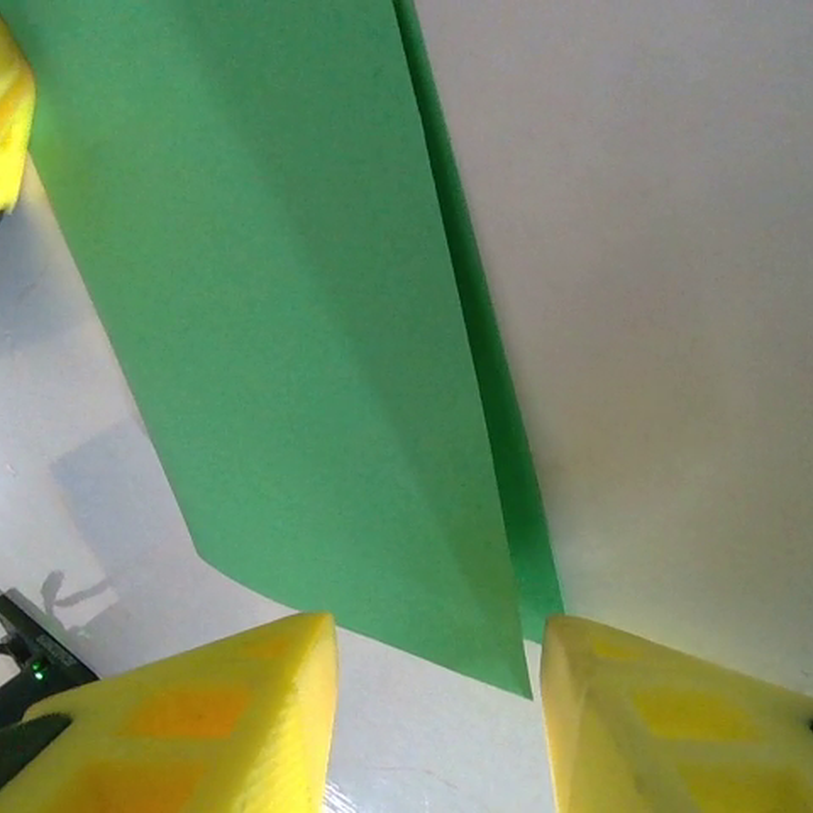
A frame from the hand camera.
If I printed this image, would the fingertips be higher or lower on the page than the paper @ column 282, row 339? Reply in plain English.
In the image, the fingertips appear lower than the paper @ column 282, row 339.
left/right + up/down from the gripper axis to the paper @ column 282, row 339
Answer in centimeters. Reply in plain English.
The in-plane displacement from the gripper axis to the paper @ column 282, row 339 amounts to 2.5 cm to the left and 3.5 cm up.
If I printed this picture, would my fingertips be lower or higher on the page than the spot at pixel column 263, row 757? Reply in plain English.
In the picture, the fingertips appear higher than the spot at pixel column 263, row 757.
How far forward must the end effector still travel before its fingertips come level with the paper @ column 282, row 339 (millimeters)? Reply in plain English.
The fingertips would come level with the paper @ column 282, row 339 after a forward move of 29 mm.
